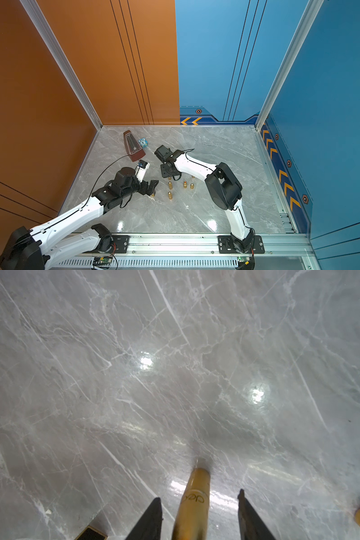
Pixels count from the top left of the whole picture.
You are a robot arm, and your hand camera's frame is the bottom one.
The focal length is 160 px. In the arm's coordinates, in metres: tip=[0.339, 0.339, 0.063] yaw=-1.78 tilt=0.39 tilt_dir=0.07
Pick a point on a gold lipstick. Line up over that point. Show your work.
Gold lipstick: pixel (194, 510)
Where the gripper would land: (201, 506)
Error right in the image: about -0.004 m
Error up in the image: about -0.002 m
Image right, in the arm's axes = (cos(yaw), sin(yaw)) = (cos(-1.78), sin(-1.78)) = (-0.208, -0.978)
Image up, in the arm's axes = (-sin(yaw), cos(yaw)) = (0.978, -0.208)
Move = error right * image right + error up * image up = -0.004 * (-0.208, -0.978) + (-0.002) * (0.978, -0.208) = (-0.001, 0.004) m
Goal = tip + move = (0.339, 0.339) + (-0.001, 0.004) = (0.338, 0.343) m
Length of the move = sqrt((-0.001)^2 + 0.004^2) = 0.004 m
Lined up before the move (within 0.02 m)? 0.004 < 0.02, so yes
